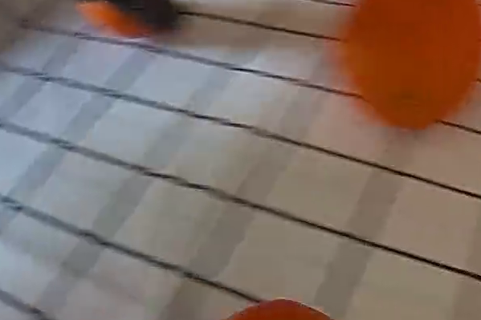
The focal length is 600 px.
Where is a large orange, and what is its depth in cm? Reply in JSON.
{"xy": [413, 50], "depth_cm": 22.2}
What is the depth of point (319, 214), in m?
0.236
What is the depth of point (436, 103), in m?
0.229
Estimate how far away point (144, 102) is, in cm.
28.3
